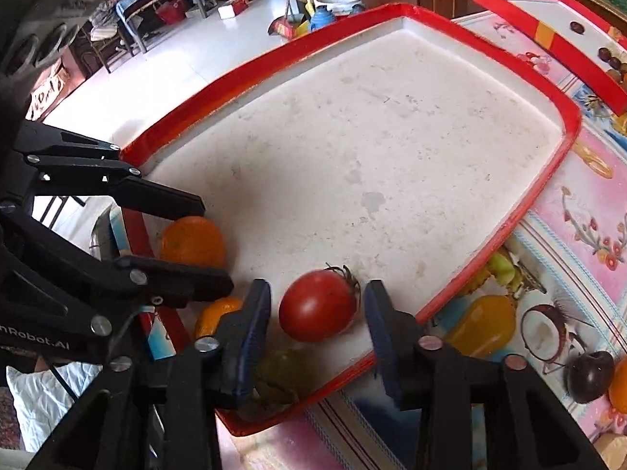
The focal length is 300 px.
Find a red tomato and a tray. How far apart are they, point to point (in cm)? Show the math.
Red tomato: at (319, 304), depth ≈ 11.3 cm
Tray: at (389, 145), depth ≈ 18.1 cm
Difference in the image plane ≈ 9.1 cm
Depth difference = 18.1 − 11.3 = 6.8 cm
Total distance = √(difference in the image plane² + depth difference²) = √(9.1² + 6.8²) = 11.4 cm
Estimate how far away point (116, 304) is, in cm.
8.1
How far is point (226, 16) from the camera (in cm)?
257.0
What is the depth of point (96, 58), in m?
2.633
